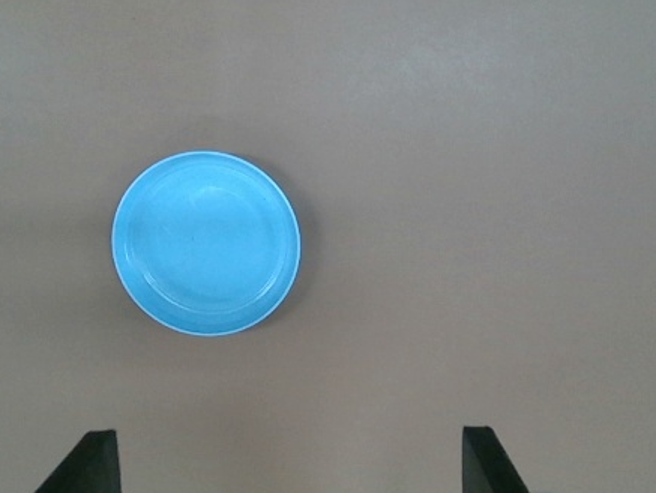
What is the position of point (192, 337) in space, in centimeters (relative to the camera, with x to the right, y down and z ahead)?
(-15.2, 10.2, 65.6)

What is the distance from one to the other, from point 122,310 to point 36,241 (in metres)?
0.120

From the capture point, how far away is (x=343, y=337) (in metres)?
0.654

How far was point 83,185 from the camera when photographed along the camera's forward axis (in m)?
0.623

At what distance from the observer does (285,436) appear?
2.229ft

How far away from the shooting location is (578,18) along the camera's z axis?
1.910ft

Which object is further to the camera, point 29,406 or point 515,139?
point 29,406

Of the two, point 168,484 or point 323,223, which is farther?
point 168,484

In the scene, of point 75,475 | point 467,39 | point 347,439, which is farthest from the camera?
point 347,439

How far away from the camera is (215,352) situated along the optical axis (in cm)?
66.0

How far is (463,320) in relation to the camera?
649mm

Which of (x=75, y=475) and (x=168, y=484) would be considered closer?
(x=75, y=475)

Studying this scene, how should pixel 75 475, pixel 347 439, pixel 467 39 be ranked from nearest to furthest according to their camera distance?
pixel 75 475, pixel 467 39, pixel 347 439

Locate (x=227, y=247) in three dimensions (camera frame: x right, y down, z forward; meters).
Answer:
(-0.109, 0.000, 0.630)

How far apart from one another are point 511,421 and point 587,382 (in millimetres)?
97

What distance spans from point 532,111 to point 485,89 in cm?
5.5

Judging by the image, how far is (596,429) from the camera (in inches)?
26.49

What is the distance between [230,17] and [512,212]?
0.360m

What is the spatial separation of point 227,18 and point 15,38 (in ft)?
0.730

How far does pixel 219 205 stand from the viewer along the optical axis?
621mm

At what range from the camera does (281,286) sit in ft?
2.049

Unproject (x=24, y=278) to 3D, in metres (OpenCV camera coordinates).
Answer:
(-0.337, 0.036, 0.645)

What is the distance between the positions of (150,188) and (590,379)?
53.2 cm
